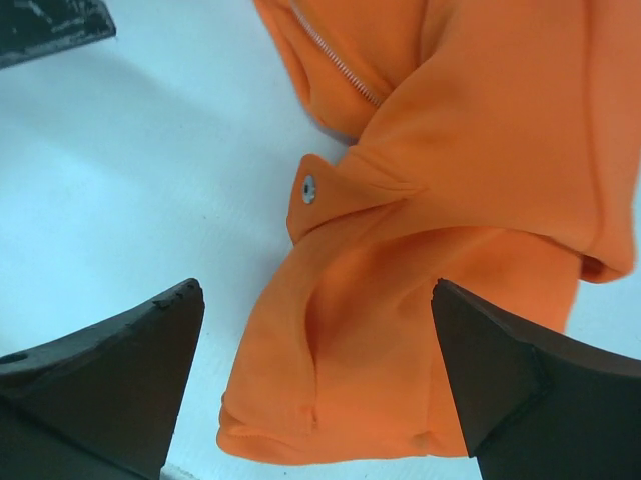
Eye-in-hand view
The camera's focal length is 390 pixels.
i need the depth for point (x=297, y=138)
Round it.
Approximately 12in.
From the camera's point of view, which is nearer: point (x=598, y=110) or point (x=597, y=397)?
That would be point (x=597, y=397).
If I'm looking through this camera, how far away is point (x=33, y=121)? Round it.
12in from the camera.
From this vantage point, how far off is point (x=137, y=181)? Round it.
Its depth is about 12in.
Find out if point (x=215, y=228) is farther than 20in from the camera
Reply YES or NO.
NO
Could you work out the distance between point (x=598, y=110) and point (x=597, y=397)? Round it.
About 7in apart.
